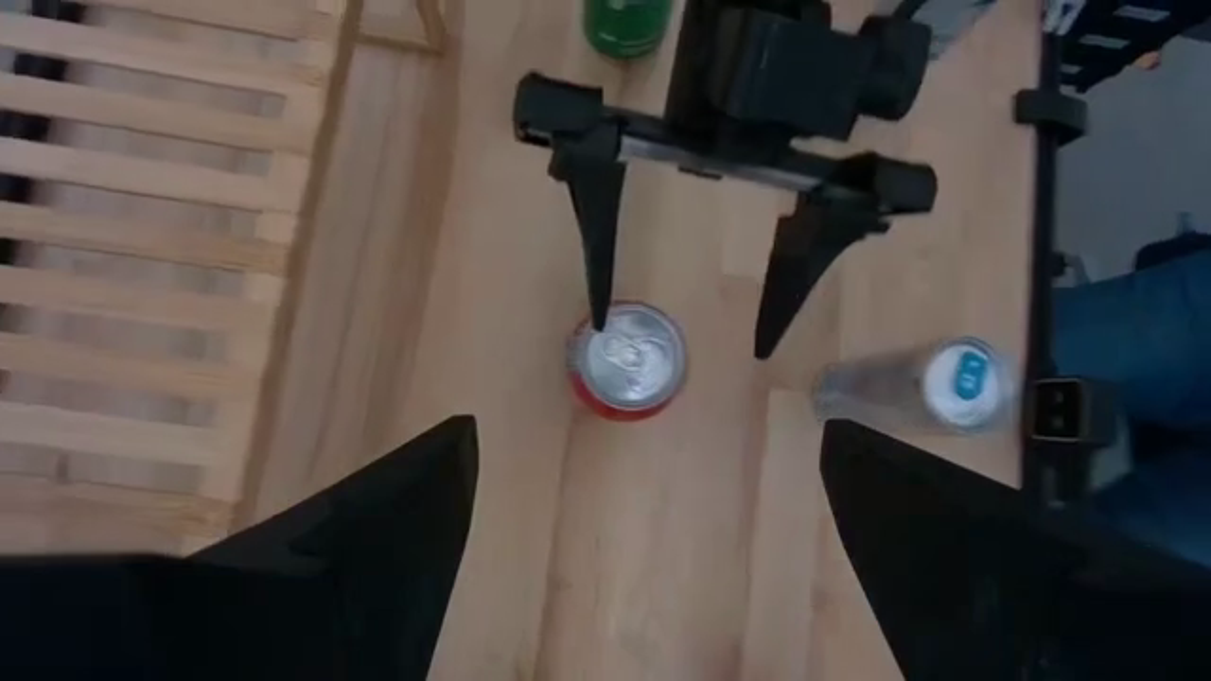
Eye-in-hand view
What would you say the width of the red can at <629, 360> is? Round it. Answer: 0.06m or so.
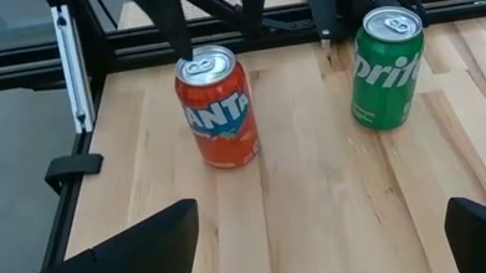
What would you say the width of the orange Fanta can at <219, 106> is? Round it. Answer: 0.06m or so.
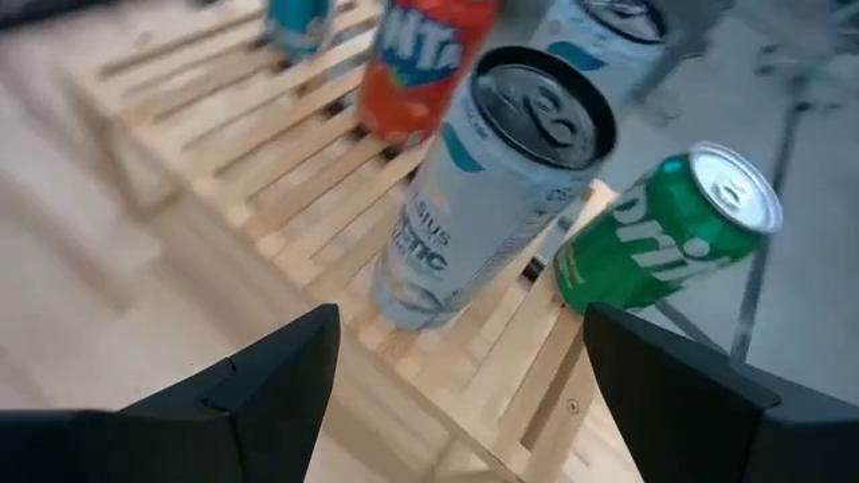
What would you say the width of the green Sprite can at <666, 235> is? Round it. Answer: 0.06m or so.
